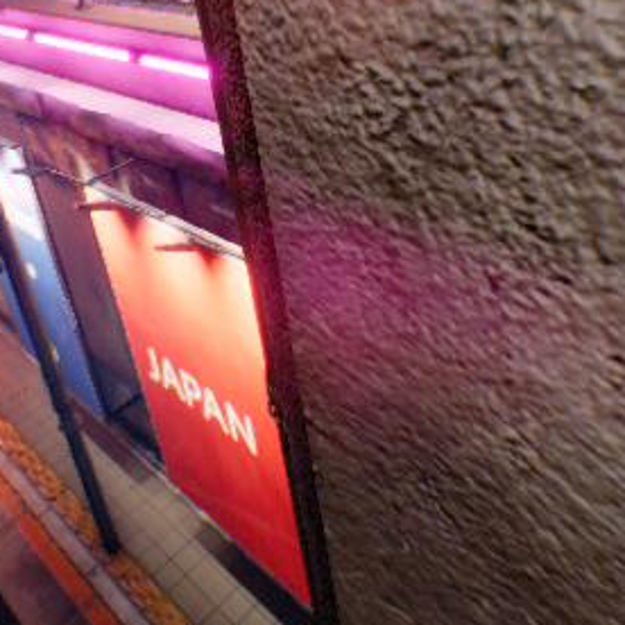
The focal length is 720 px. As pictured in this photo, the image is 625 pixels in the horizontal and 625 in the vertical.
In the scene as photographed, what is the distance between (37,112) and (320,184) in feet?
26.5

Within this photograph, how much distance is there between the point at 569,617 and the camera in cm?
155

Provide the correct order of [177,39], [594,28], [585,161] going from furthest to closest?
[177,39] → [585,161] → [594,28]

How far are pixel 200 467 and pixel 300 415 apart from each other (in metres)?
6.33

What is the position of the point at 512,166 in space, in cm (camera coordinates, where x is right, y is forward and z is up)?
(28, 105, 22)

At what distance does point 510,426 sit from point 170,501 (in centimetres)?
1060

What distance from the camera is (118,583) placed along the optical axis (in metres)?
10.5

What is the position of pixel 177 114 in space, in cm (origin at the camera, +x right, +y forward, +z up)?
(-134, 686, 198)

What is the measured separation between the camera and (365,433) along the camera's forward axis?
5.64 feet

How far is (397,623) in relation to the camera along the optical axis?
2.10 metres

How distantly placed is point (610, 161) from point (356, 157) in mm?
437

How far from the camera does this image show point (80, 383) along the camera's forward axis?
1086 cm

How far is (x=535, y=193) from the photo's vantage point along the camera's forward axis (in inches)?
41.2

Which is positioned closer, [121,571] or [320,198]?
[320,198]

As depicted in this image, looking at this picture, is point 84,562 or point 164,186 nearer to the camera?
point 164,186

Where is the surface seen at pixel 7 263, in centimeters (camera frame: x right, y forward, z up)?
(-339, 780, 56)

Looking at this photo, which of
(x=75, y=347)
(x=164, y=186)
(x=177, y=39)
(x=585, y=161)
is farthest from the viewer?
(x=75, y=347)

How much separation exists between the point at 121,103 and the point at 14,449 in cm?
739

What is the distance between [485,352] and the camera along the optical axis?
130 cm

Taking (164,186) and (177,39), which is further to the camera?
(164,186)

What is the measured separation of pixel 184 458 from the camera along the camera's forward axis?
9102mm

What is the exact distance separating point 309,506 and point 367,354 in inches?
69.0

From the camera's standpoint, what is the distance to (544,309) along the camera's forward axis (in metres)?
1.16
